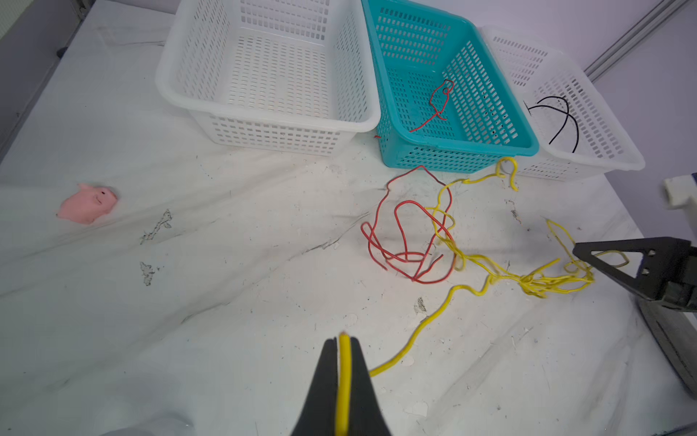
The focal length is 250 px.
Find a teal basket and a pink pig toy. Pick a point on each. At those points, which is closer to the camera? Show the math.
Teal basket: at (429, 47), depth ≈ 55.7 cm
Pink pig toy: at (93, 202), depth ≈ 27.2 cm
Compare the depths: 27.2 < 55.7
Closer to the camera: pink pig toy
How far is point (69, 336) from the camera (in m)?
0.24
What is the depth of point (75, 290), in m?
0.26
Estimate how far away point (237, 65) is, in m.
0.44
